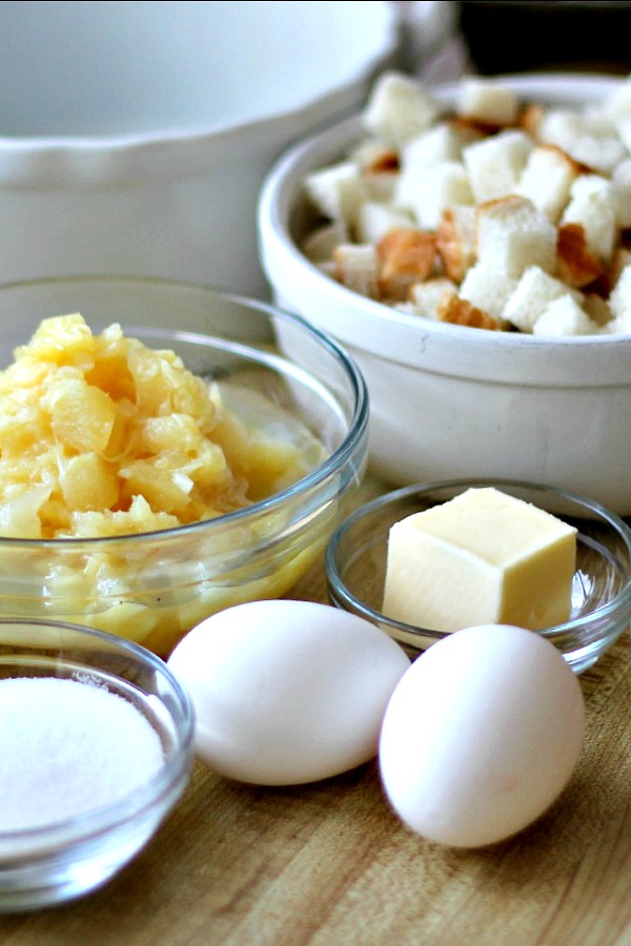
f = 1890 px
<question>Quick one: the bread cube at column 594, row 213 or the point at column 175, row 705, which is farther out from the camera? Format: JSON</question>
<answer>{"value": "bread cube at column 594, row 213"}</answer>
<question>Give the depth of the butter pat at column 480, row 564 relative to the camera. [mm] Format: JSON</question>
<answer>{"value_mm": 473}</answer>
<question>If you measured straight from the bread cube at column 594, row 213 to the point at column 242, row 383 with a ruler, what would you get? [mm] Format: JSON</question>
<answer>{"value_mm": 121}</answer>
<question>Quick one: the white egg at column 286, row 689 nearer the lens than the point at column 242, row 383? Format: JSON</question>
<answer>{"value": true}</answer>
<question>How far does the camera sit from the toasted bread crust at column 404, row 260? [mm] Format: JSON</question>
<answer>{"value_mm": 563}</answer>
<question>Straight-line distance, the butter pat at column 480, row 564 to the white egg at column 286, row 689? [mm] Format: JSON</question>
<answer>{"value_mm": 63}</answer>
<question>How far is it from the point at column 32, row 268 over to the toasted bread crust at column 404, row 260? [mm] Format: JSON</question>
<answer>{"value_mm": 130}</answer>
